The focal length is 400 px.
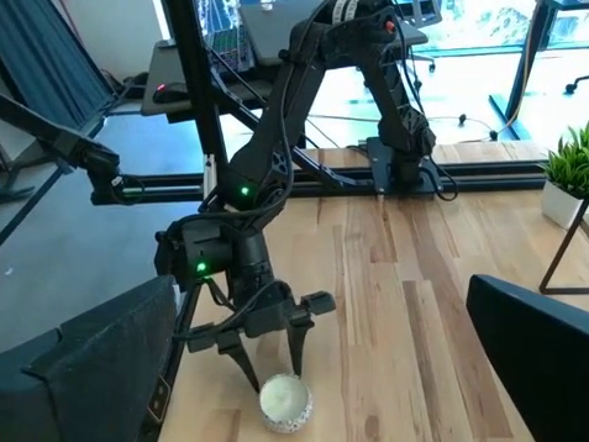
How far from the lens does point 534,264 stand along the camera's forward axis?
24.84 inches

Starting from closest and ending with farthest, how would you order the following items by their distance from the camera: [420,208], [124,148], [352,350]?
[352,350], [420,208], [124,148]

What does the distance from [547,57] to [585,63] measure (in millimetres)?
290

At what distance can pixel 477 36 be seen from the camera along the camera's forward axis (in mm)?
3498

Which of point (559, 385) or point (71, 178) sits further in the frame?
point (71, 178)

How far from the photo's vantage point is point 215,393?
0.506 m

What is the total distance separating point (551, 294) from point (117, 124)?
327.8 cm

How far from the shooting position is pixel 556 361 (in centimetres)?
7.7

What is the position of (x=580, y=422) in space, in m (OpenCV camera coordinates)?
(0.052, 0.037, 0.072)

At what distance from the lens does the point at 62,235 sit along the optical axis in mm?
2129

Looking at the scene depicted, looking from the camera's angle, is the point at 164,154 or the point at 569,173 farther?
the point at 164,154

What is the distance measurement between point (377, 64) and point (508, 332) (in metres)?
0.529

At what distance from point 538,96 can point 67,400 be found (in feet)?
11.494

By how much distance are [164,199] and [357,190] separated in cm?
40.2

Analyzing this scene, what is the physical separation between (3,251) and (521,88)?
3.147 meters

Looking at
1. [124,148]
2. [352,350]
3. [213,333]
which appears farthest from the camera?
[124,148]

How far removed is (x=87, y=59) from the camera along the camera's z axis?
3.165m

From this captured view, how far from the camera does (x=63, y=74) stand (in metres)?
2.831

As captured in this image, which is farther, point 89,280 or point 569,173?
point 89,280

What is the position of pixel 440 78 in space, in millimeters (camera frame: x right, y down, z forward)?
(1209, -1185, 3305)

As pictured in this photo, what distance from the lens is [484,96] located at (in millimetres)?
2984

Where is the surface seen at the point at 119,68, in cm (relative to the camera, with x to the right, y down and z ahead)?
(-156.9, -136.3, 353.5)

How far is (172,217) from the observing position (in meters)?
2.158
